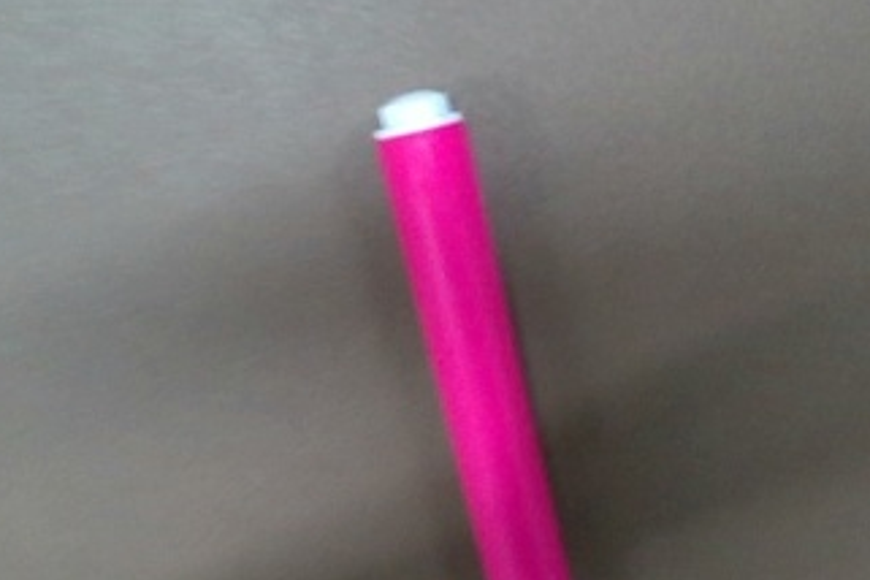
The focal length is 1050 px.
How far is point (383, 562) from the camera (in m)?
0.20
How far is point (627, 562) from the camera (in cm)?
20.3
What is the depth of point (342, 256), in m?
0.18
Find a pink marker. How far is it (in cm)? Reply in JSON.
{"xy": [486, 424], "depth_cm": 17.8}
